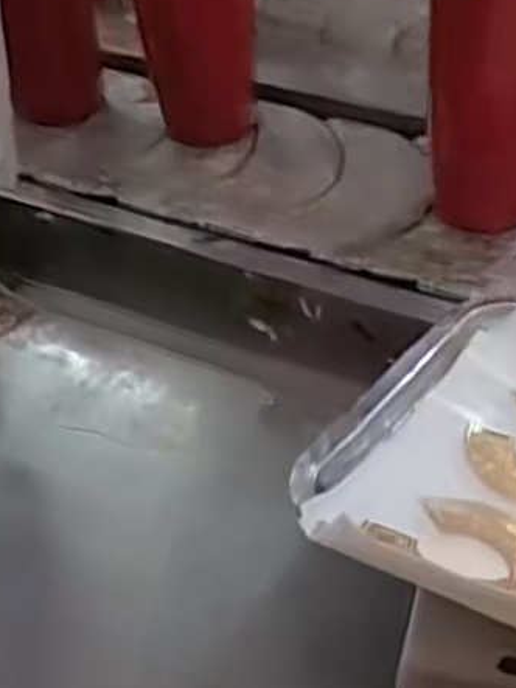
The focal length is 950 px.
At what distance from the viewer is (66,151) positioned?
2.343 feet

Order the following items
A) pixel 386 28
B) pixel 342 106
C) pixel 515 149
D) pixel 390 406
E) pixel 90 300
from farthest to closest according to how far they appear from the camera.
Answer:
pixel 386 28 → pixel 342 106 → pixel 90 300 → pixel 515 149 → pixel 390 406

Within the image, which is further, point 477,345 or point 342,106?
point 342,106

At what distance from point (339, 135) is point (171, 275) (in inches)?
7.80

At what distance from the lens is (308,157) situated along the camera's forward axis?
27.88 inches

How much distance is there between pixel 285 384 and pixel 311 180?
17.3 centimetres

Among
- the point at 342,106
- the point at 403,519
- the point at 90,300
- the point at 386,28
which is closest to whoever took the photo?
the point at 403,519

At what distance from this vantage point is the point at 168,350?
23.95 inches

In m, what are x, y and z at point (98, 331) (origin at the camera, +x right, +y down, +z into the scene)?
(-0.101, -0.007, 0.617)

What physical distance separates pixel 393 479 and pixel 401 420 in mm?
40

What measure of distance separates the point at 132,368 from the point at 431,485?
23.1 cm

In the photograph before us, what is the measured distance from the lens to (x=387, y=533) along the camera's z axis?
0.373 metres

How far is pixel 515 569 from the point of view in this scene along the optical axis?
370mm

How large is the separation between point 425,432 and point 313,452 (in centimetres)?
5.8

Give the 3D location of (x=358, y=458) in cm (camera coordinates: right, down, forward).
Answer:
(4.5, 5.2, 42.5)

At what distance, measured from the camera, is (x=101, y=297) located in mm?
665

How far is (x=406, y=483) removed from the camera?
1.366 feet

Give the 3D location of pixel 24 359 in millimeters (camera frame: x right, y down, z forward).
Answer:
(-146, 10, 606)

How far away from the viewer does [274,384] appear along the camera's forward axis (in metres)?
0.583

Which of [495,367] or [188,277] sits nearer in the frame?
[495,367]

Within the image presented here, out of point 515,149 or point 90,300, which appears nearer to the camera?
point 515,149

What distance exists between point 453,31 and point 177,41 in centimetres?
20.7

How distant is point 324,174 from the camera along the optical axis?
69.0 cm
